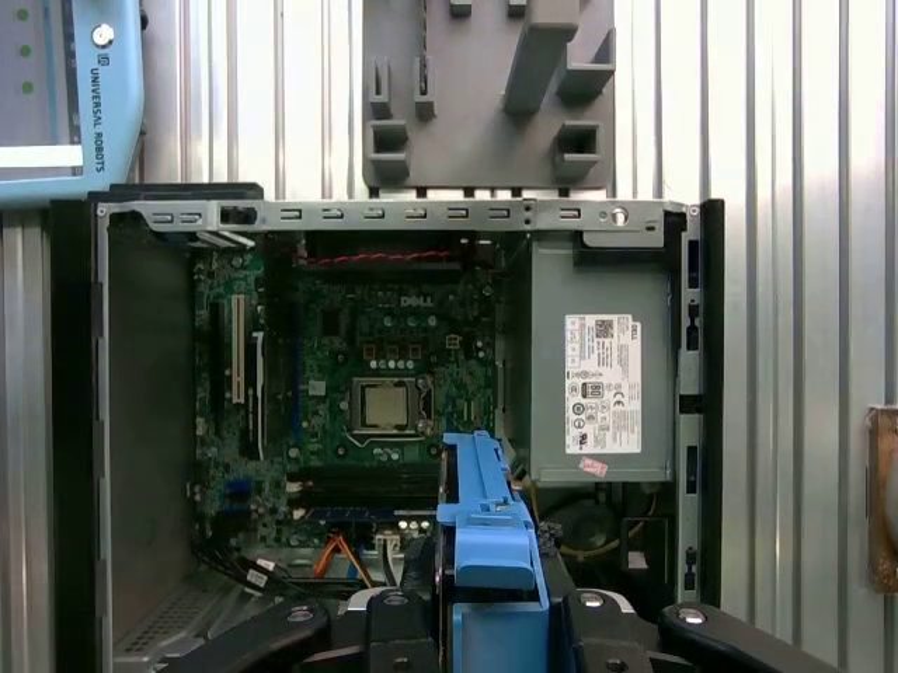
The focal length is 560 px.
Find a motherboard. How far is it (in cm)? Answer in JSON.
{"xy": [338, 368], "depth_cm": 44.9}
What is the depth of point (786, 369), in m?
0.47
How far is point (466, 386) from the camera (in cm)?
45.0
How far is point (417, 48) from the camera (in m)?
0.45
